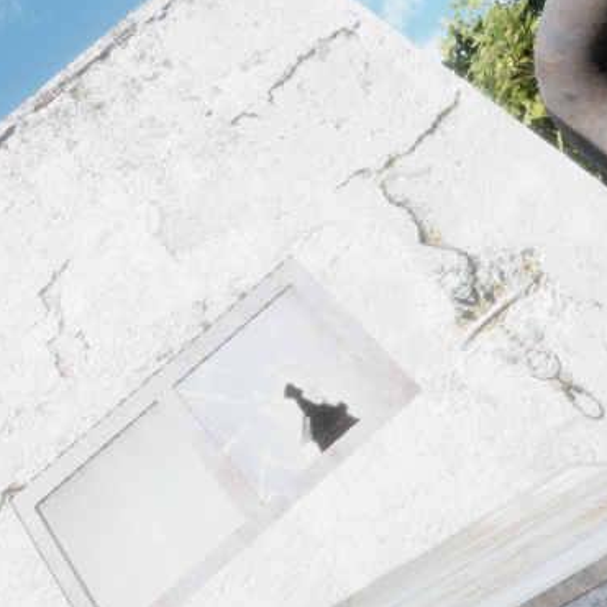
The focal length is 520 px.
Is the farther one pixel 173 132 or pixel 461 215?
pixel 173 132

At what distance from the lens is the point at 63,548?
3.48 m

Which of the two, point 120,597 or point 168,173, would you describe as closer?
point 168,173

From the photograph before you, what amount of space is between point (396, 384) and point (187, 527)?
64.9 feet

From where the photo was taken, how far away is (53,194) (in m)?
4.26

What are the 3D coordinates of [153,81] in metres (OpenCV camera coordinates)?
(-1.30, -1.90, 4.49)

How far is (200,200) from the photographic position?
13.4ft

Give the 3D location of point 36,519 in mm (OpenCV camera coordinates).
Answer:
(-1895, 1529, 3507)

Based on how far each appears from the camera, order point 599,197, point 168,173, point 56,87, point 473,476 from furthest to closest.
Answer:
point 56,87
point 168,173
point 599,197
point 473,476

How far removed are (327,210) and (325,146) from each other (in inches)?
21.2

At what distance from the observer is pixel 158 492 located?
14.8 meters

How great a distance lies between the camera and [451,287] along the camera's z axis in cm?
367

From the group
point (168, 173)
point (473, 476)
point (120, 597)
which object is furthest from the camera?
point (120, 597)

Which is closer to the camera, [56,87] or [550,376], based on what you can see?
[550,376]

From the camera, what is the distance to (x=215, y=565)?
3.31 metres

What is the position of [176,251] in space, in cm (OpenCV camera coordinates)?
(-99, -40, 398)

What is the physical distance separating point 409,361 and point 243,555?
5.43 feet

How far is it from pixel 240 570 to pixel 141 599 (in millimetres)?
7084

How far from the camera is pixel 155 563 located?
798 inches

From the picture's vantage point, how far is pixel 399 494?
3308 millimetres

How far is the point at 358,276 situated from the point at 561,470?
1739mm

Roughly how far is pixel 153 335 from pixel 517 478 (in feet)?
8.51

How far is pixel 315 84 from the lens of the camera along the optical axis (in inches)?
169
